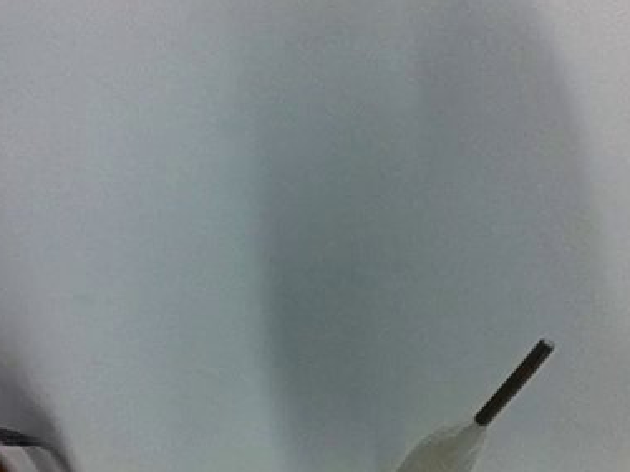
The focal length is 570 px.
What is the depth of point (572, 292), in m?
0.136
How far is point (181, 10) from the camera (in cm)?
16.8
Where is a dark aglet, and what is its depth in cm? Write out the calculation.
Pixel: (519, 383)
Endpoints: (478, 425), (549, 342)
Size in pixels = sqrt((549 - 478)**2 + (425 - 342)**2) = 109 px
Real size ~ 2.8 cm
Distance from the camera = focal length * real size / size in pixels = 570 * 2.8 / 109 = 14.6 cm
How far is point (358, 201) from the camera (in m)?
0.151
